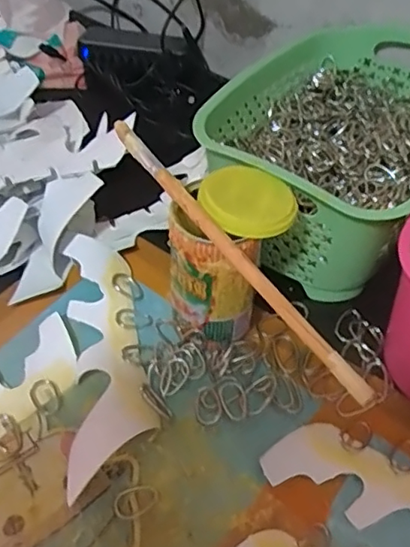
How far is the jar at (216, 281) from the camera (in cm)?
41.7
